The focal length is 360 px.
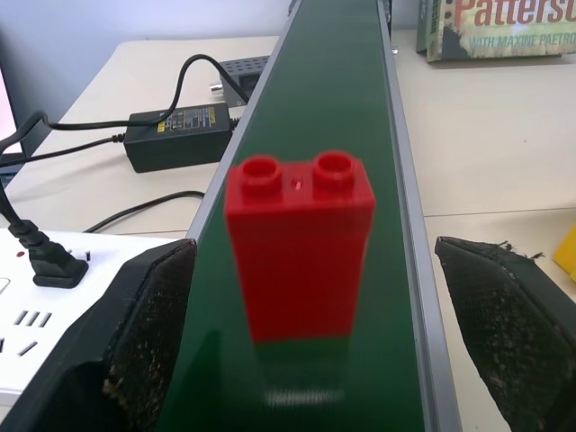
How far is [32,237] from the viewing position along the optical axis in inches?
6.98

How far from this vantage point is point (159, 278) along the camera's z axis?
0.07 metres

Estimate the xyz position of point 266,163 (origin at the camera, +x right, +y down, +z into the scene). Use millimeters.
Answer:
(-5, -13, 86)

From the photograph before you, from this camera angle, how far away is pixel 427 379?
99 millimetres

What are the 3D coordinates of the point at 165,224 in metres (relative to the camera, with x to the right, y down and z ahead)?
(-0.093, 0.005, 0.270)

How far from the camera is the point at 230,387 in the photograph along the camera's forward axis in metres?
0.10

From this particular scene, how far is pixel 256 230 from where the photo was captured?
0.08m

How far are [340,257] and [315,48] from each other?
25.2 centimetres

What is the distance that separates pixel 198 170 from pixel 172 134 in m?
0.04

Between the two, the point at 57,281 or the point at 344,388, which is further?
the point at 57,281

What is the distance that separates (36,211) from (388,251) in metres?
0.28

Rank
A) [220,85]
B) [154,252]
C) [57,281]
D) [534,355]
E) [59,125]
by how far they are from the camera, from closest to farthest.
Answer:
1. [534,355]
2. [154,252]
3. [57,281]
4. [59,125]
5. [220,85]

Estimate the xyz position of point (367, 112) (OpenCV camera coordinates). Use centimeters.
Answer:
(4.7, -6.3, 21.0)

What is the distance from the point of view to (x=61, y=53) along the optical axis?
0.56 meters

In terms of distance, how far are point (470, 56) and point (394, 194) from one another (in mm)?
358

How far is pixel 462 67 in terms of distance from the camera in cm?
42.7

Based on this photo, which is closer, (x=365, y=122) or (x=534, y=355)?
(x=534, y=355)

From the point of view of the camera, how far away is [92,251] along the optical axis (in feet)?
0.72

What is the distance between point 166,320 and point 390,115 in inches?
6.94

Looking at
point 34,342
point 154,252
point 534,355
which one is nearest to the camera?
point 534,355

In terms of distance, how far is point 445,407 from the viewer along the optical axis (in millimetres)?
93

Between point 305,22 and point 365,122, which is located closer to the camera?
point 365,122

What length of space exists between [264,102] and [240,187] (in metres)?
0.15
